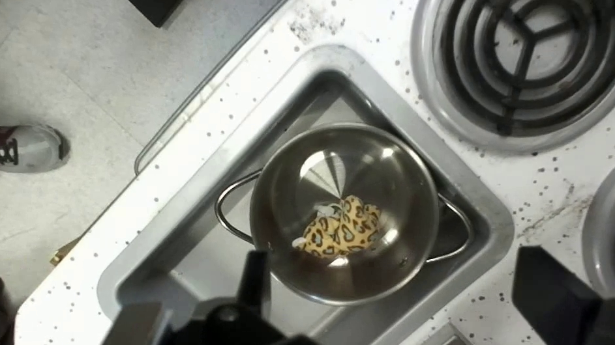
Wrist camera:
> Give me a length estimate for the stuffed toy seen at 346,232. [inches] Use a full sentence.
From one end to the other, the stuffed toy seen at 346,232 is roughly 2.6 inches.
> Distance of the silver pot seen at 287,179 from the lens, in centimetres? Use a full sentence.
The silver pot seen at 287,179 is at a depth of 33.2 centimetres.
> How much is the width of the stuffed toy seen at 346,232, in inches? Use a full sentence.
A gripper closing on the stuffed toy seen at 346,232 needs an opening of about 1.6 inches.
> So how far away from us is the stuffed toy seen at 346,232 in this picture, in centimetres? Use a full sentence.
The stuffed toy seen at 346,232 has a depth from the camera of 33.9 centimetres.
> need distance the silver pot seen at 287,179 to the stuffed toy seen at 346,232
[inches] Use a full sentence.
From the silver pot seen at 287,179 to the stuffed toy seen at 346,232 it is 2.2 inches.
